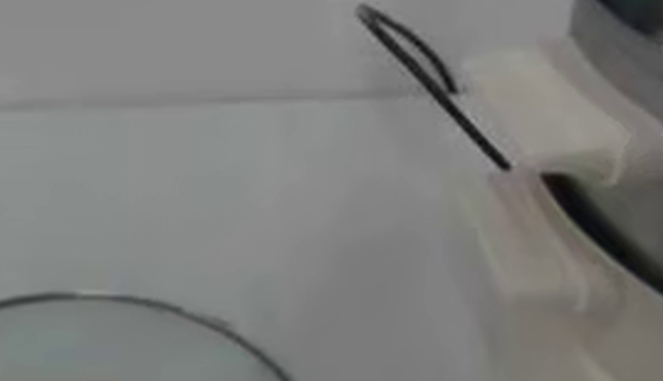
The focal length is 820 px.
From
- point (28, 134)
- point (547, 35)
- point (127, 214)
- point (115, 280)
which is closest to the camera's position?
point (115, 280)

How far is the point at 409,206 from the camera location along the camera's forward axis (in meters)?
0.59

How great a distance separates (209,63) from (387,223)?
0.22 metres

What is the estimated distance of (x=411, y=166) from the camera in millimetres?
640

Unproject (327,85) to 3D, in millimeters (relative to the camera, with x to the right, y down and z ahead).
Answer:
(-6, -89, 713)

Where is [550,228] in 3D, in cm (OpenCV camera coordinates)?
(8.5, 1.6, 34.2)

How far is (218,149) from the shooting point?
2.096 ft

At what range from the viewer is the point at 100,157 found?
24.23 inches

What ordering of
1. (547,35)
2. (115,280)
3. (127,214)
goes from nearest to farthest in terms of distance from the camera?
(115,280) < (127,214) < (547,35)

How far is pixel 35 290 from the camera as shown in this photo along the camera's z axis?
0.48m

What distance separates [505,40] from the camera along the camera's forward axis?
721 mm

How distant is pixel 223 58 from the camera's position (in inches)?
26.75

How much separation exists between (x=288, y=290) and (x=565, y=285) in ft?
0.72

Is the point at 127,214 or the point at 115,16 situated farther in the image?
the point at 115,16

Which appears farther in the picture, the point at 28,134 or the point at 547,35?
the point at 547,35

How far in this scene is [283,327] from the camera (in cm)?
48.0

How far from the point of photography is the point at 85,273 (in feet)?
1.65

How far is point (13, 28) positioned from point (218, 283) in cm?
28.9

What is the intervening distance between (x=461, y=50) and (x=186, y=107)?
0.24 metres

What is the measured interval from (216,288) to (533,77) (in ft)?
0.84

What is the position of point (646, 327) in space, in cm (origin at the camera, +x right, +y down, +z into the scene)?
(11.3, 5.1, 31.3)

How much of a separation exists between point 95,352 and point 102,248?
10.1 cm
